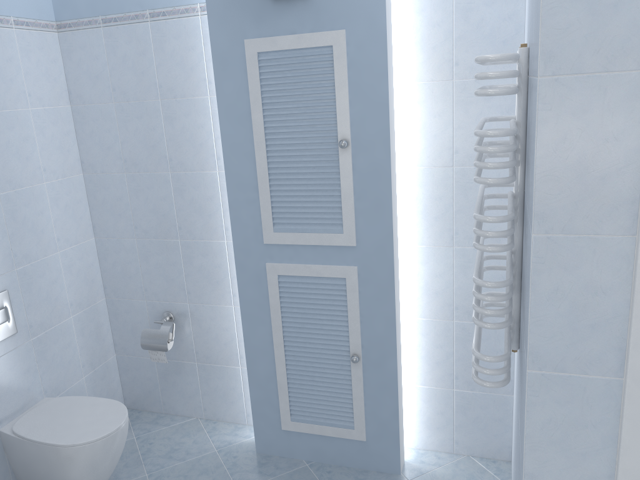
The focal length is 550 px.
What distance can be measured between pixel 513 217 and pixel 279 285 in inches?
46.4

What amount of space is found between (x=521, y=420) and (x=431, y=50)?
136 centimetres

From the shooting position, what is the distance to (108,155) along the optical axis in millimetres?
2701

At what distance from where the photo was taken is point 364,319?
2297 mm

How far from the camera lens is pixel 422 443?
2.60 meters

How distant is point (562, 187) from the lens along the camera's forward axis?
3.85 ft

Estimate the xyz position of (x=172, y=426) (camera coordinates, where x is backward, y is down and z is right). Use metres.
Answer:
(-2.93, 0.99, -0.78)

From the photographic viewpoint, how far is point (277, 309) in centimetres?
240

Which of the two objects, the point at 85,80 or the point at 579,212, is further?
the point at 85,80

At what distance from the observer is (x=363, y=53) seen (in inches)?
78.9

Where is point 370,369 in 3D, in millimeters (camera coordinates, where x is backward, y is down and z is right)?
(-2353, 551, 216)

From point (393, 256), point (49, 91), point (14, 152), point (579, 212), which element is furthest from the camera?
point (49, 91)

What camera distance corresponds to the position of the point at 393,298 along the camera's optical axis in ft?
7.32

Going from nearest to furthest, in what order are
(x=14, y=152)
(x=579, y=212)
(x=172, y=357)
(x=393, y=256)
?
(x=579, y=212), (x=393, y=256), (x=14, y=152), (x=172, y=357)

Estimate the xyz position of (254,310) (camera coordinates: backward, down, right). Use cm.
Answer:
(-245, 31, -29)

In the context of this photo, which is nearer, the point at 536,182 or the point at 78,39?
the point at 536,182

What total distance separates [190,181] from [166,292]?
61 cm

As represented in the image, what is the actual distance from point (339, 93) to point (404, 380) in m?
1.32

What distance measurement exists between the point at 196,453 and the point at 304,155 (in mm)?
1559

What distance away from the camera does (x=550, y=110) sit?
3.74 ft

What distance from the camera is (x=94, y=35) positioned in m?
2.54

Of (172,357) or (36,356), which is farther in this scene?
(172,357)

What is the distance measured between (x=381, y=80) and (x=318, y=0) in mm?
367
